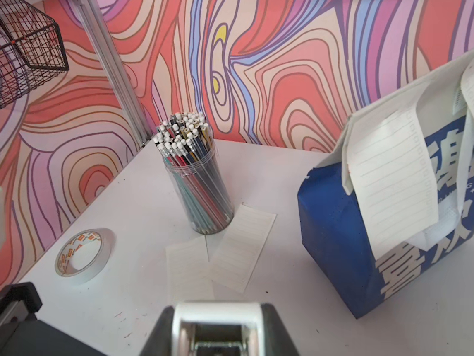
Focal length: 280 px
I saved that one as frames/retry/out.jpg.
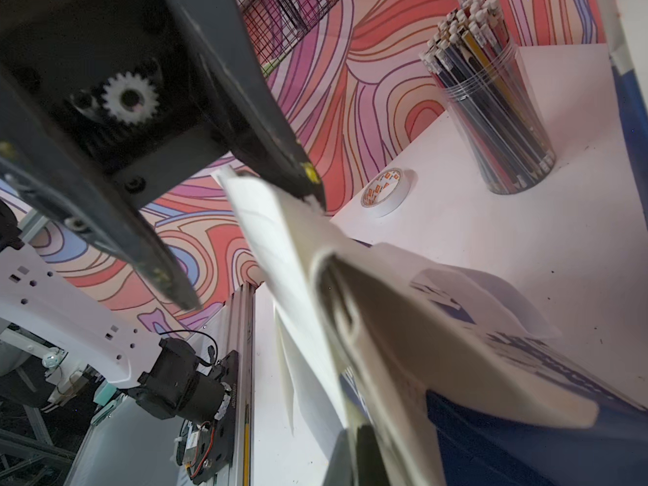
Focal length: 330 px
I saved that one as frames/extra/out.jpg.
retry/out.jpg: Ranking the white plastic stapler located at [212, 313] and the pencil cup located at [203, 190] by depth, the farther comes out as the pencil cup.
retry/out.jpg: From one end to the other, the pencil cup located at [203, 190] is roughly 8.0 inches.
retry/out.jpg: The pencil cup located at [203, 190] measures 2.8 inches across.
